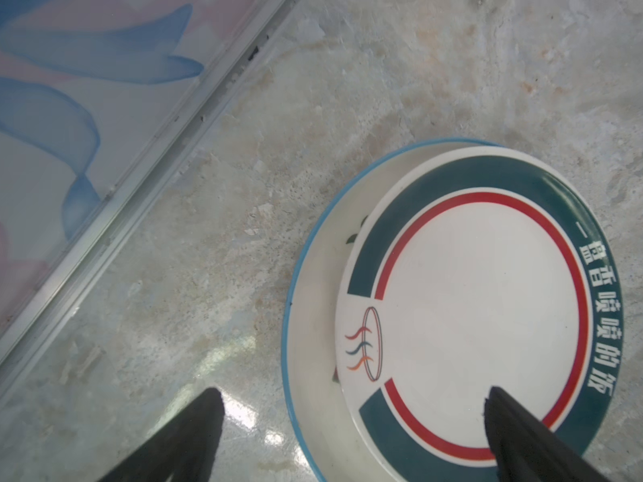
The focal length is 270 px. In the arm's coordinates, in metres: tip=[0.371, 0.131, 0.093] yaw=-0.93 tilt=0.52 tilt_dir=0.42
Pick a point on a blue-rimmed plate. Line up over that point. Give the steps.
Blue-rimmed plate: pixel (309, 334)
Spot straight below the gripper: (342, 365)
Offset right in the image ≈ -0.017 m
Offset up in the image ≈ 0.011 m
Image right, in the arm's axes = (cos(yaw), sin(yaw)) = (cos(-0.93), sin(-0.93)) = (0.598, -0.802)
Image up, in the arm's axes = (-sin(yaw), cos(yaw)) = (0.802, 0.598)
Move = offset right · image right + offset up · image up = -0.017 · (0.598, -0.802) + 0.011 · (0.802, 0.598) = (-0.001, 0.020) m
Goal = tip + move = (0.371, 0.131) + (-0.001, 0.020) = (0.370, 0.151) m
Distance to move = √((-0.001)² + 0.020²) = 0.02002 m
Already lined up (within 0.02 m)? 0.02002 ≥ 0.02, so no
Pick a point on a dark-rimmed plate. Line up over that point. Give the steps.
Dark-rimmed plate: pixel (476, 308)
Spot straight below the gripper: (342, 365)
Offset right in the image ≈ 0.086 m
Offset up in the image ≈ 0.018 m
Image right, in the arm's axes = (cos(yaw), sin(yaw)) = (cos(-0.93), sin(-0.93)) = (0.598, -0.802)
Image up, in the arm's axes = (-sin(yaw), cos(yaw)) = (0.802, 0.598)
Move = offset right · image right + offset up · image up = 0.086 · (0.598, -0.802) + 0.018 · (0.802, 0.598) = (0.066, -0.058) m
Goal = tip + move = (0.371, 0.131) + (0.066, -0.058) = (0.437, 0.073) m
Distance to move = √(0.066² + (-0.058)²) = 0.088 m
Already lined up (within 0.02 m)? 0.088 ≥ 0.02, so no
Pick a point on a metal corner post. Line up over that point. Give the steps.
Metal corner post: pixel (112, 199)
Spot straight below the gripper: (342, 365)
Offset right in the image ≈ -0.138 m
Offset up in the image ≈ 0.082 m
Image right, in the arm's axes = (cos(yaw), sin(yaw)) = (cos(-0.93), sin(-0.93)) = (0.598, -0.802)
Image up, in the arm's axes = (-sin(yaw), cos(yaw)) = (0.802, 0.598)
Move = offset right · image right + offset up · image up = -0.138 · (0.598, -0.802) + 0.082 · (0.802, 0.598) = (-0.017, 0.160) m
Goal = tip + move = (0.371, 0.131) + (-0.017, 0.160) = (0.354, 0.291) m
Distance to move = √((-0.017)² + 0.160²) = 0.161 m
Already lined up (within 0.02 m)? 0.161 ≥ 0.02, so no
